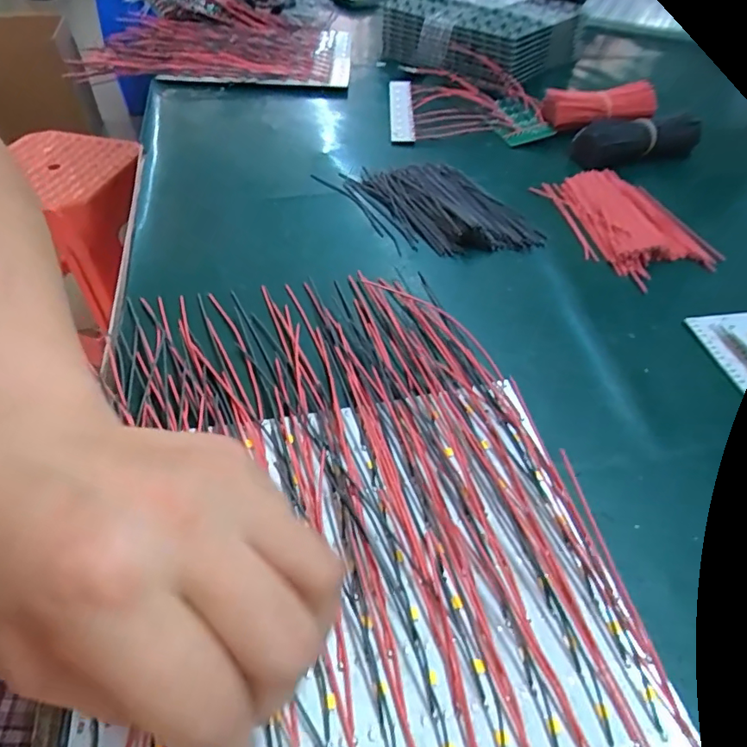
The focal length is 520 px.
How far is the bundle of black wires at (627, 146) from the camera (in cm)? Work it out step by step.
Edge pixels: (569, 150), (701, 131)
Physical size ~ 12.3 cm
Apparent size = sqrt((701 - 569)**2 + (150 - 131)**2) = 133 px
Depth = focal length * physical size / apparent size = 520 * 12.3 / 133 = 48.1 cm
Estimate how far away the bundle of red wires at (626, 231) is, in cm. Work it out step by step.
Edge pixels: (530, 188), (722, 260)
Physical size ~ 16.0 cm
Apparent size = sqrt((722 - 530)**2 + (260 - 188)**2) = 205 px
Depth = focal length * physical size / apparent size = 520 * 16.0 / 205 = 40.6 cm
